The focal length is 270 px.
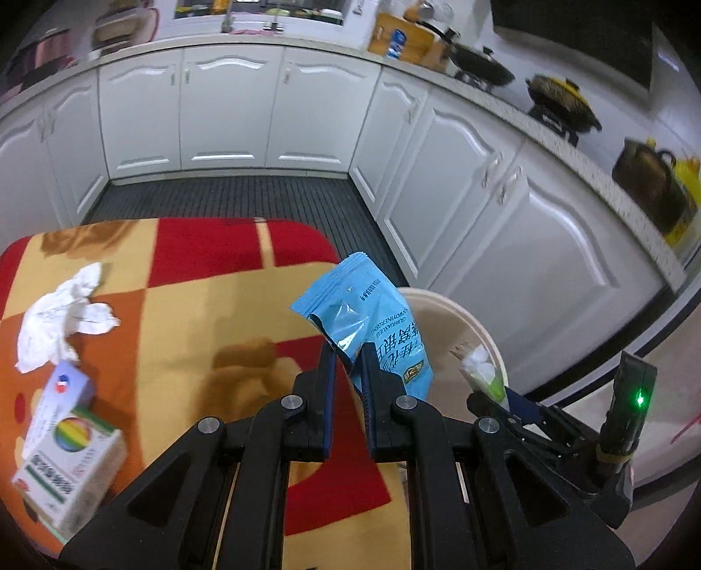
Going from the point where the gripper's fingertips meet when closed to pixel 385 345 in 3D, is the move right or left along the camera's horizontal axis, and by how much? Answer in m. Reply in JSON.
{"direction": "right", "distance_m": 0.021}

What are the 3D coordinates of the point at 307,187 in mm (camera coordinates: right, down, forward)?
(-207, -523, 1340)

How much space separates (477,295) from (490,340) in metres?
0.328

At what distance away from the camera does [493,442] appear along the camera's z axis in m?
0.059

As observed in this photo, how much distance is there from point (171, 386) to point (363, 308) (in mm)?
167

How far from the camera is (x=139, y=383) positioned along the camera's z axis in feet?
0.530

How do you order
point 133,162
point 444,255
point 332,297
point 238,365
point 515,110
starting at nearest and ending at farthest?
point 332,297
point 238,365
point 515,110
point 444,255
point 133,162

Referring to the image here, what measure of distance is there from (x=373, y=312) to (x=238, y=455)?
0.092 m

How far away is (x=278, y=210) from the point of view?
116.3cm

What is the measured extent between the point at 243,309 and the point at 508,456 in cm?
22.9

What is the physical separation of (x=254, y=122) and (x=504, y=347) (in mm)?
1341

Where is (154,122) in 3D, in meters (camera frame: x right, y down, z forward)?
(-0.904, -0.773, 0.846)

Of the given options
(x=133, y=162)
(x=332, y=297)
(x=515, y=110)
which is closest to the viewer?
(x=332, y=297)

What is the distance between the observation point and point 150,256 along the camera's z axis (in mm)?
238

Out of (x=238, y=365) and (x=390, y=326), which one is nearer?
(x=390, y=326)

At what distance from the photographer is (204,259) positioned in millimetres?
256

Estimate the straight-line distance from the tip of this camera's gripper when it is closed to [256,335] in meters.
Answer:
0.120

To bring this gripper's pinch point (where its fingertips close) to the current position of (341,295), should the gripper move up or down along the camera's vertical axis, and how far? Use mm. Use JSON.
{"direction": "up", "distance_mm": 31}

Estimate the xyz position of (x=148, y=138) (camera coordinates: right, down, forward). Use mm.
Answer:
(-964, -718, 896)

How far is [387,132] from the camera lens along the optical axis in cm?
102.0

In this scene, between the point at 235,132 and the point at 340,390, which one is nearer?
the point at 340,390

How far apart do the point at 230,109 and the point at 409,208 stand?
0.929 metres

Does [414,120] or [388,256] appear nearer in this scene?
[414,120]

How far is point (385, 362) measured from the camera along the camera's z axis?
13.9cm

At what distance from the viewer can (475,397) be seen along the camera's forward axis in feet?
0.623

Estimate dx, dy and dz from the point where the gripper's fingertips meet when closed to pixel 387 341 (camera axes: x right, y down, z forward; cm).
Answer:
(2.1, -0.6, 0.8)

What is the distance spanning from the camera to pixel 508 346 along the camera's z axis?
0.578 m
